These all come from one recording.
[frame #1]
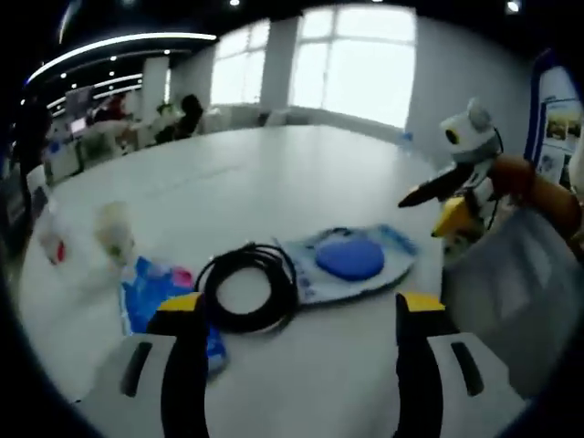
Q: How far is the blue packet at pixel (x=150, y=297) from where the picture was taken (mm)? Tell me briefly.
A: Around 136 mm.
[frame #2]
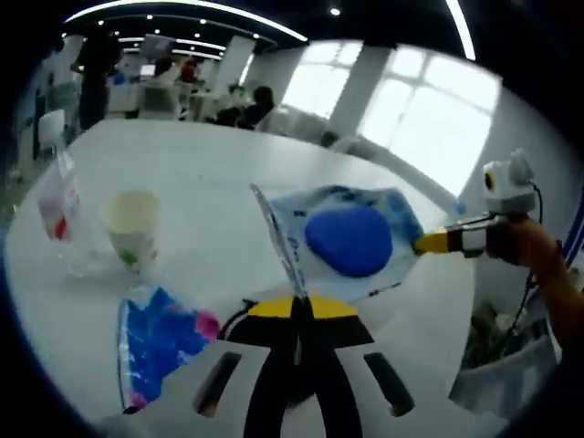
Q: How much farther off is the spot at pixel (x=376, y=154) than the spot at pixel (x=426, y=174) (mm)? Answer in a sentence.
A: That's about 508 mm.
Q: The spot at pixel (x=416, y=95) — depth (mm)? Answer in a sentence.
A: That's 1866 mm.
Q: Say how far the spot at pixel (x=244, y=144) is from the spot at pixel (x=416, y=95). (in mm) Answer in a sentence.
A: My estimate is 2470 mm.
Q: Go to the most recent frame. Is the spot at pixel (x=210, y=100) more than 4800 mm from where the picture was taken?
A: no
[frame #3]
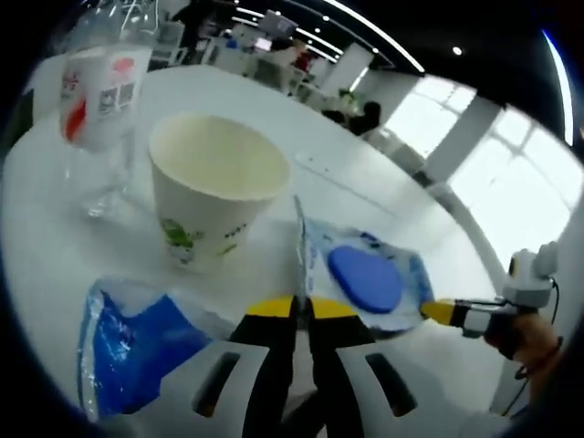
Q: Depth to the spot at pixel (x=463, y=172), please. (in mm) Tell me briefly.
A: Depth: 1934 mm.
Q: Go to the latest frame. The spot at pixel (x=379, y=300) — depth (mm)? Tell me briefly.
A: Around 160 mm.
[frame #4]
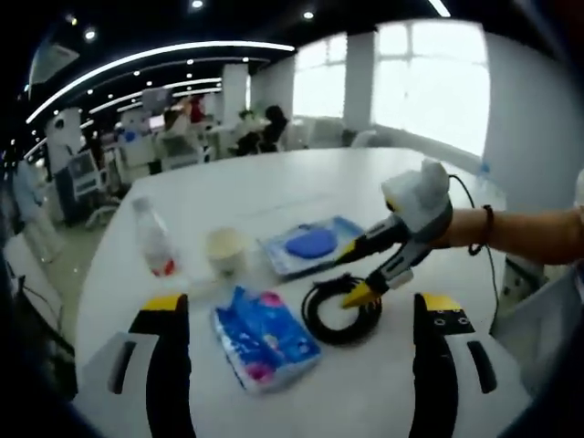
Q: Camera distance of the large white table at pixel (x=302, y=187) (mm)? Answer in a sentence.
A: It's about 641 mm away.
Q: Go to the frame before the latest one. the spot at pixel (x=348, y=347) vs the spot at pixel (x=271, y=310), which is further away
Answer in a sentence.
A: That's the spot at pixel (x=271, y=310).
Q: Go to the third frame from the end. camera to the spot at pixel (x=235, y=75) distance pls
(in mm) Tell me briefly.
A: Looks like 4077 mm.
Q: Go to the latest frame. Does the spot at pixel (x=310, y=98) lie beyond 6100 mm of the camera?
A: no
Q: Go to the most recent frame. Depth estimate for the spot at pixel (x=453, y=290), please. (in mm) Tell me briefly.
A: Close to 261 mm.
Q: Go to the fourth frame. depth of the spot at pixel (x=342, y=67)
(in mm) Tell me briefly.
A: About 2643 mm from the camera.
